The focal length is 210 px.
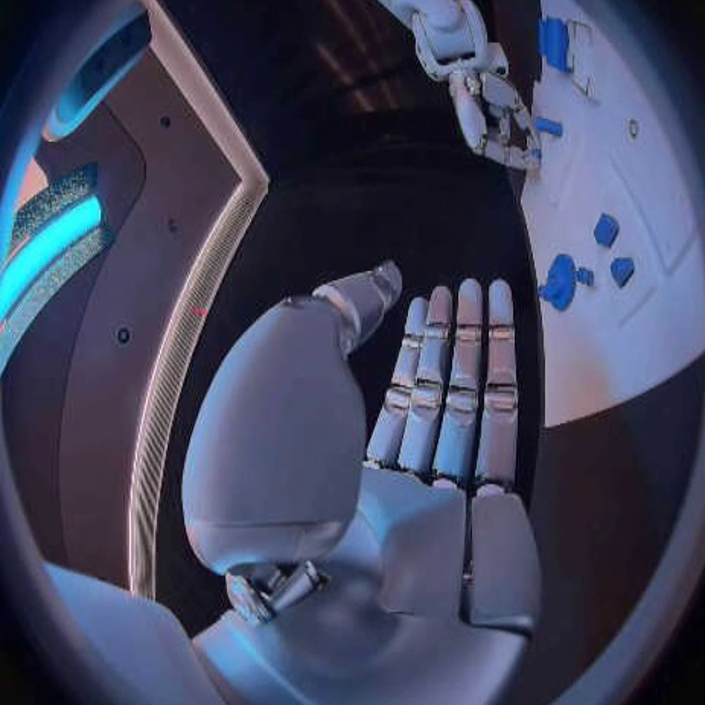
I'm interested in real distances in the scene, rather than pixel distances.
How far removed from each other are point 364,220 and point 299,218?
0.481m

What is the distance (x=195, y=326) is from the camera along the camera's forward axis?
123.8cm

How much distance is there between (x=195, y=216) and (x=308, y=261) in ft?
3.614

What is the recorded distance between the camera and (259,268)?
1.132 m

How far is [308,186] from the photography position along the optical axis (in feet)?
3.889

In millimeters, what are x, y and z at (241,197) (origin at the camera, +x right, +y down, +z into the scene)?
(-948, -1051, 1400)

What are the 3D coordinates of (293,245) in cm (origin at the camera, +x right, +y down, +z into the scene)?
(-32.9, -47.0, 104.4)

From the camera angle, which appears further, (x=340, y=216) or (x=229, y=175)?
(x=229, y=175)

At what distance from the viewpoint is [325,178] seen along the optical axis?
1.121 m

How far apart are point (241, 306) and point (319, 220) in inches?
23.73

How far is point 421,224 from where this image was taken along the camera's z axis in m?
0.714

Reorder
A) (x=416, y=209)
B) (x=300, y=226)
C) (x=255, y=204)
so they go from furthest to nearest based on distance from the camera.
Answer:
1. (x=255, y=204)
2. (x=300, y=226)
3. (x=416, y=209)

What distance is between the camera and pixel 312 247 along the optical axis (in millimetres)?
963

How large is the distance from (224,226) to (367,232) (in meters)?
1.264

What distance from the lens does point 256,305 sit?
103.5 cm

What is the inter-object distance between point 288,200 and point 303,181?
0.153m

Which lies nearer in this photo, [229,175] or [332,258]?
[332,258]

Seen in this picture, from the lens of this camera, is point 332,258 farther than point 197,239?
No

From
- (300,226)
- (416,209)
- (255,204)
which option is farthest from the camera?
(255,204)

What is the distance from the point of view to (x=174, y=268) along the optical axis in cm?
110.0

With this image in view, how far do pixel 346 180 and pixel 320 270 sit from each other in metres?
0.515

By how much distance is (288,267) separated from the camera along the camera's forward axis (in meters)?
1.003

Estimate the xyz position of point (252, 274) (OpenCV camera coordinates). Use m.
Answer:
(-0.629, -0.386, 1.157)
